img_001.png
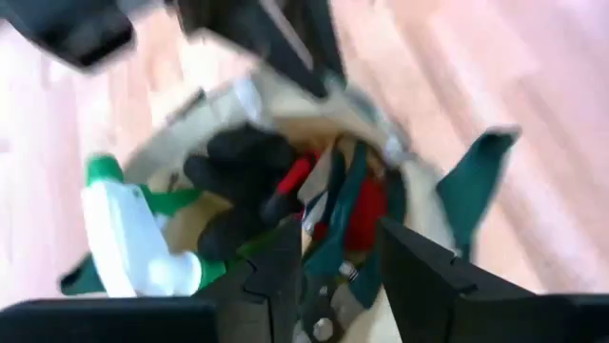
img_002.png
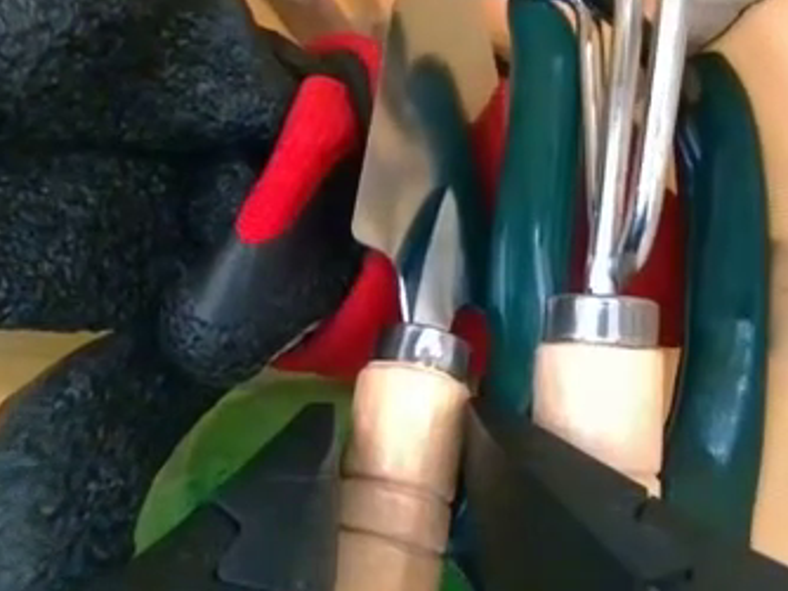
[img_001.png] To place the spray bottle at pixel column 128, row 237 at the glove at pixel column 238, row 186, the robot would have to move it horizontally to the right in the image.
